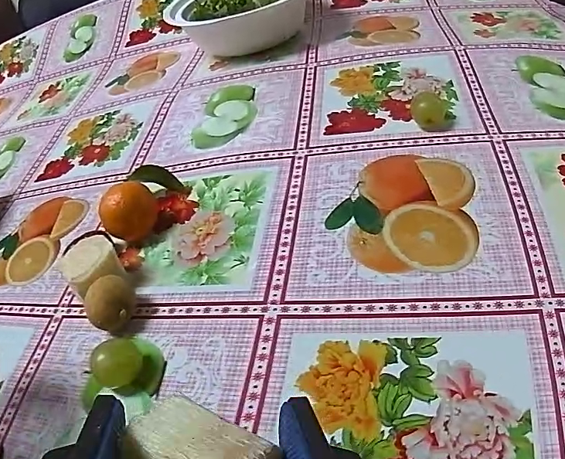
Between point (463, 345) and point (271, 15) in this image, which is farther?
point (271, 15)

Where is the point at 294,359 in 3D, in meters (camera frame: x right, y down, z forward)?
(0.006, 0.053, 0.190)

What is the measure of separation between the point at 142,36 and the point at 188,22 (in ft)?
0.561

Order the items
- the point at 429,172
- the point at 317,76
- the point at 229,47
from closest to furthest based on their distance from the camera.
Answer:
the point at 429,172, the point at 317,76, the point at 229,47

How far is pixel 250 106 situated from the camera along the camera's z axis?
355 mm

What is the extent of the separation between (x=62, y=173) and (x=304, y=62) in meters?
0.223

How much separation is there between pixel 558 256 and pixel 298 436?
6.43 inches

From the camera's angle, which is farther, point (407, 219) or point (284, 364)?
point (407, 219)

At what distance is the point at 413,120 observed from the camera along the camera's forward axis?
0.980 feet

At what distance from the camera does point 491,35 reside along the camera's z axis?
1.188ft

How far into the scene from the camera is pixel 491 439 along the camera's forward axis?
0.144 metres

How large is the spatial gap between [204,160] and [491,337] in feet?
0.710

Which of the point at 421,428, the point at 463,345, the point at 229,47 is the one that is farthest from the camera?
the point at 229,47

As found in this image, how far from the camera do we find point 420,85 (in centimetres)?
32.7

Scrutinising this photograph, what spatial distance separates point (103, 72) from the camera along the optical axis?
50.9 cm

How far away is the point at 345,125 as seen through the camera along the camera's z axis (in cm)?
31.0

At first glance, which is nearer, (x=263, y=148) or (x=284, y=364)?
(x=284, y=364)

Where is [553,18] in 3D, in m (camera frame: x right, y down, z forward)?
(0.263, -0.203, 0.366)

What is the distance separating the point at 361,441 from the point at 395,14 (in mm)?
418

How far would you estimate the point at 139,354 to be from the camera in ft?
0.642

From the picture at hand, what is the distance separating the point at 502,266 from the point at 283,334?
0.105 metres

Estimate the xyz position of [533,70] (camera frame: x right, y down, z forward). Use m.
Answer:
(0.193, -0.123, 0.311)

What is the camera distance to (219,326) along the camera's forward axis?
0.211 metres
